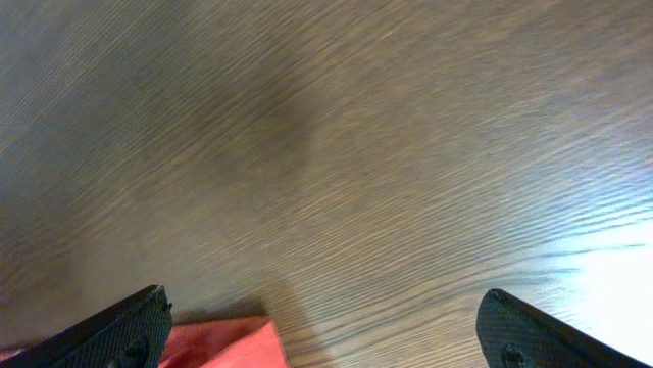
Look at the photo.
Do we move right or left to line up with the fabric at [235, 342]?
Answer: left
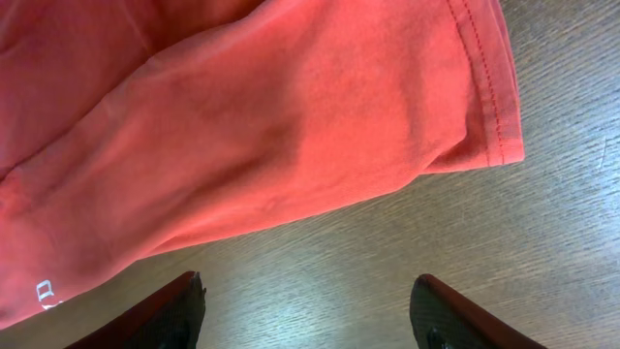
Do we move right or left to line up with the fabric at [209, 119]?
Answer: left
